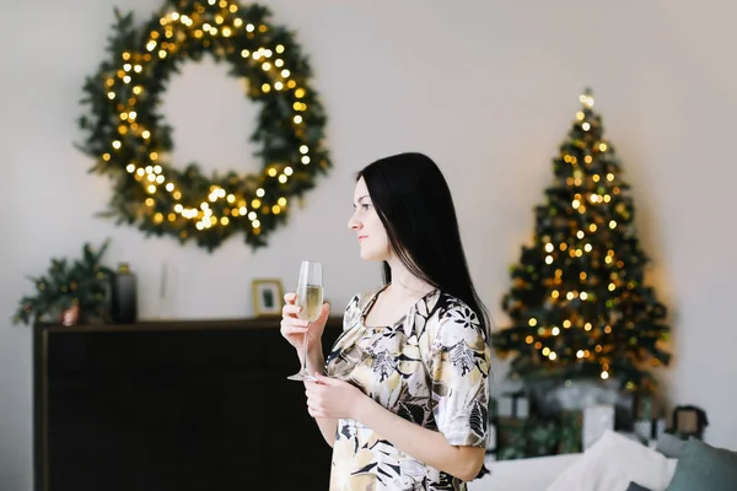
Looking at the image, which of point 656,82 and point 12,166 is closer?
point 12,166

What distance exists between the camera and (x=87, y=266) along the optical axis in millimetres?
4934

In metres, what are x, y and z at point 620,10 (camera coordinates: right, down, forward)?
(1.54, -1.44, 6.15)

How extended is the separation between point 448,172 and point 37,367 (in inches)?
100

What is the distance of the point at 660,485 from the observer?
337cm

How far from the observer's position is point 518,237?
239 inches

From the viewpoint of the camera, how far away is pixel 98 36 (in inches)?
200

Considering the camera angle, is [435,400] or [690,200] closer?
[435,400]

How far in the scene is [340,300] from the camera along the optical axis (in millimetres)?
5672

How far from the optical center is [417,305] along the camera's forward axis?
212cm

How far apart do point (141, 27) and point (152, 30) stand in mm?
64

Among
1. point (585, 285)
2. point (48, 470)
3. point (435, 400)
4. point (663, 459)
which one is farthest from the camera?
point (585, 285)

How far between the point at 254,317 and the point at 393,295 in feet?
10.6

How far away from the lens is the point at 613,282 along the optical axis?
5.66 metres

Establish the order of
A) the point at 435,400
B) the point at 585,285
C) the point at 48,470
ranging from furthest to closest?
the point at 585,285
the point at 48,470
the point at 435,400

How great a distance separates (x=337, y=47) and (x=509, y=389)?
2251 mm

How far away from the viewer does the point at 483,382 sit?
2.00 m

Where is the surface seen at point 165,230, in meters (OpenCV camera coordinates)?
(-1.05, -0.08, 5.18)

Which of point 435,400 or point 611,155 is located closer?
point 435,400

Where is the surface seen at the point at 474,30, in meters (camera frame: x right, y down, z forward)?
(0.63, -1.27, 5.95)

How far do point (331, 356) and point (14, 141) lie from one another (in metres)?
3.28

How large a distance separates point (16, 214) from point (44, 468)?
1251mm

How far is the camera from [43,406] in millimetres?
4637
